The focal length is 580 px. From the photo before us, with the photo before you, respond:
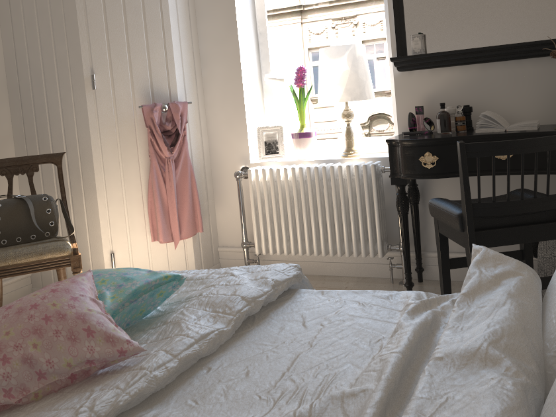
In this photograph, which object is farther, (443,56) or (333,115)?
(333,115)

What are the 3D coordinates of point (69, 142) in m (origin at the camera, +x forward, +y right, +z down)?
(3.39, -1.20, -0.38)

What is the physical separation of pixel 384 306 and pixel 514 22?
1.92 metres

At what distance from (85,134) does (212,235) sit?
40.0 inches

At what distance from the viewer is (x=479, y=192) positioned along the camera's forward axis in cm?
212

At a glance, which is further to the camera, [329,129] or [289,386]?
[329,129]

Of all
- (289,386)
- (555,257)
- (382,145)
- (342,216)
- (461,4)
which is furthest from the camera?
(382,145)

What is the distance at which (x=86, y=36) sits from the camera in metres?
3.22

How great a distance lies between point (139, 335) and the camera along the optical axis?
155 cm

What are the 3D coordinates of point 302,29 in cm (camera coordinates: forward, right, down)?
(358, 16, -113)

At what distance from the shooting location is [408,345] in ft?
4.12

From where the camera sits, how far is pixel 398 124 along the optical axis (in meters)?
3.20

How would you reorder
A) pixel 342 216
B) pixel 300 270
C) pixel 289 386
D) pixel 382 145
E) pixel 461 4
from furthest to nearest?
pixel 382 145, pixel 342 216, pixel 461 4, pixel 300 270, pixel 289 386

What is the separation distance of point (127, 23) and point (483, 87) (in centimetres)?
202

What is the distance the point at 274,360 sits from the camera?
137 centimetres

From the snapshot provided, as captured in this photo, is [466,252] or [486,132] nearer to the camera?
[466,252]

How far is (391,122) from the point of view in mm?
3467

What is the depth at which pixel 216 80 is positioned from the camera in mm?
3631

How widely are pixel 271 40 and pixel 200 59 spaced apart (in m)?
0.48

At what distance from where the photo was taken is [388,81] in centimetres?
342

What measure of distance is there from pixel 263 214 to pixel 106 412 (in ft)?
8.04

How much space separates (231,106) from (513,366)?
281 centimetres

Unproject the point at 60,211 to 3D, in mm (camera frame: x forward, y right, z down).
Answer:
(3519, -1285, 12)
